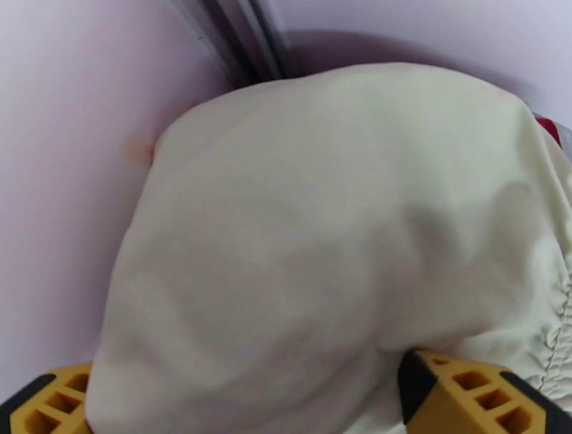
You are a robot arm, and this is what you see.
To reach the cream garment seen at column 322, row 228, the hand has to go right.
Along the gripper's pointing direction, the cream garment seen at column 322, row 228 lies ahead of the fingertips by 0.7 in.
